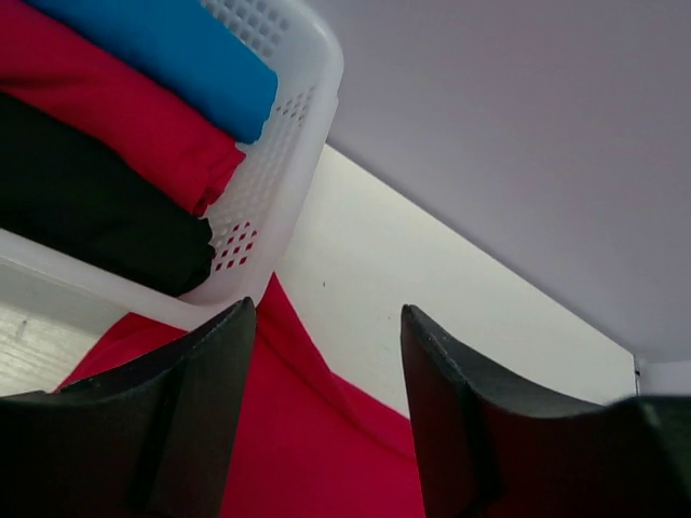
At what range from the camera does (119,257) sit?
0.811ft

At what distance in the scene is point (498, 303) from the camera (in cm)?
53.8

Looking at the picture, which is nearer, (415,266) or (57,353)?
(57,353)

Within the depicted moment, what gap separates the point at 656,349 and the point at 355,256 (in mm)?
591

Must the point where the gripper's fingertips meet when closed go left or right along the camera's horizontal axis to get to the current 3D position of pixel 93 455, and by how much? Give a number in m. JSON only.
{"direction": "left", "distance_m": 0.028}

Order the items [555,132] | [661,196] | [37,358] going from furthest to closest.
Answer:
[661,196]
[555,132]
[37,358]

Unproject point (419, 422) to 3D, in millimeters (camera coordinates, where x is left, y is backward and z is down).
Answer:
(-20, -112, 43)

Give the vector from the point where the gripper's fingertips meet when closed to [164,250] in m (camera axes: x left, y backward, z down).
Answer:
(0.105, -0.112, -0.024)

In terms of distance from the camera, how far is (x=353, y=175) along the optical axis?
0.45 m

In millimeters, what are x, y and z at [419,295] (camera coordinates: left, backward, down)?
(-83, -463, 37)

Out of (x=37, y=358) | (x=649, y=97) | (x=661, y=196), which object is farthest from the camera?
(x=661, y=196)

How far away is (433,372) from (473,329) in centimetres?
42.8

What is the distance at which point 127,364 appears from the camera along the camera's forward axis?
0.09m

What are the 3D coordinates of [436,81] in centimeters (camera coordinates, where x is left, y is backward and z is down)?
(-7.7, -34.8, -14.9)

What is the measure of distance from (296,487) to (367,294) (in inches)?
7.19

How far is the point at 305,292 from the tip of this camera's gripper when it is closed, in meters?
0.24

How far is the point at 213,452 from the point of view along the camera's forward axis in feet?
0.34

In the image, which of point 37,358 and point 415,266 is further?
point 415,266

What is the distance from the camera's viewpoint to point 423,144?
413mm

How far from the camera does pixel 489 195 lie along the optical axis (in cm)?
45.7

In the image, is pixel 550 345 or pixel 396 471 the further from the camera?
pixel 550 345

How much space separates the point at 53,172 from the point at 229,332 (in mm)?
196

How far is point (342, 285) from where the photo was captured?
1.341 ft

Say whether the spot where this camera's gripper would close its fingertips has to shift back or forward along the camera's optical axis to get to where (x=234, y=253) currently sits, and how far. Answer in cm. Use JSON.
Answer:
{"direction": "forward", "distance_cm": 12.4}

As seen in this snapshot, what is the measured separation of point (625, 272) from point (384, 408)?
1.172ft

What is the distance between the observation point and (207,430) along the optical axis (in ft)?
0.33

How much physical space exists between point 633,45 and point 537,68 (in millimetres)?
60
